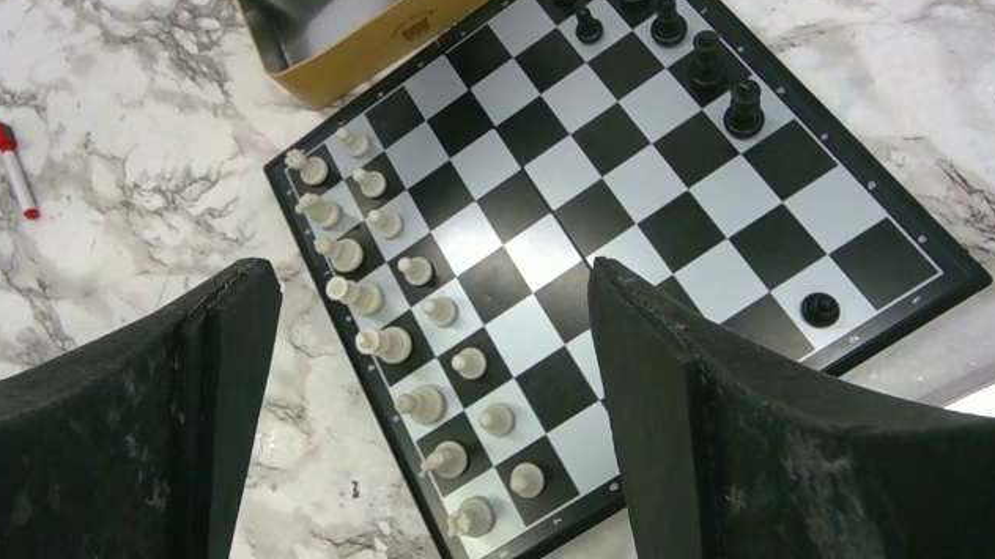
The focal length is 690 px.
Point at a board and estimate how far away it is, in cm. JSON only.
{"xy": [559, 158], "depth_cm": 38.0}
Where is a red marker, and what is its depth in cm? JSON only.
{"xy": [2, 137], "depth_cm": 56.6}
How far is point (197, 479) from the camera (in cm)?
10.2
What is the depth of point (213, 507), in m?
0.109
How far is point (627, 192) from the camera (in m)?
0.361
